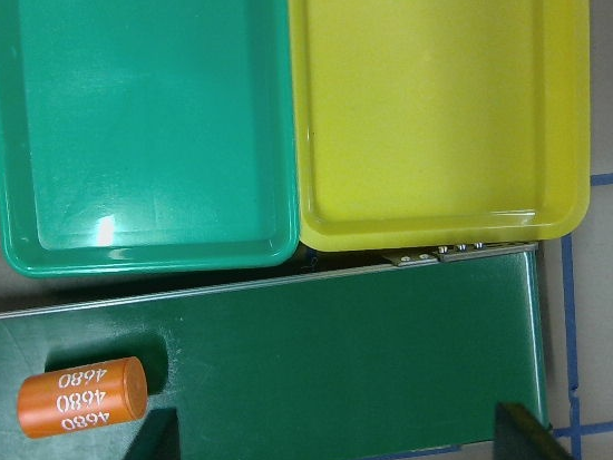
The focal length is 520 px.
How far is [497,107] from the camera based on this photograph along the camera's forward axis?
1.542 ft

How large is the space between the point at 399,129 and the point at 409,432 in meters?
0.260

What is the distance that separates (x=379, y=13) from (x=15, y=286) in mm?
407

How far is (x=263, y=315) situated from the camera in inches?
16.10

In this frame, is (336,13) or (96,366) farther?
(336,13)

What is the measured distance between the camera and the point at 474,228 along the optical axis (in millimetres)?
451

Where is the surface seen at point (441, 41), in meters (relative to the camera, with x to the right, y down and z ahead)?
(0.121, -0.169, 0.462)

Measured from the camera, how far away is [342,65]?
0.457 metres

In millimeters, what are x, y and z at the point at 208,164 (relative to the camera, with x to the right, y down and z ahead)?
(-86, -58, 455)

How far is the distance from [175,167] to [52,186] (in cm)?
10.8

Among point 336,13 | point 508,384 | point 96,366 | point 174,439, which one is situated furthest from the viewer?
point 336,13

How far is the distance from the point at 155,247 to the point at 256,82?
0.171 metres

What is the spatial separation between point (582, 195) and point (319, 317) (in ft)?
0.845

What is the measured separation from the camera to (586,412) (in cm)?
50.0

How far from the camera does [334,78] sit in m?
0.458

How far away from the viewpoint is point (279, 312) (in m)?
0.409

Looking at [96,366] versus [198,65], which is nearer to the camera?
[96,366]

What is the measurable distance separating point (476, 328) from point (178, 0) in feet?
1.227

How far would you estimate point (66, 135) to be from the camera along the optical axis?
44.6cm

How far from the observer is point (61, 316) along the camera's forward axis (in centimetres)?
40.2

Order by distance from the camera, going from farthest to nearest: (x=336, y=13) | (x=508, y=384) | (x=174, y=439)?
(x=336, y=13) > (x=508, y=384) > (x=174, y=439)

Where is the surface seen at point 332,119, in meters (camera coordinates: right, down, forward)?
(0.023, -0.099, 0.461)
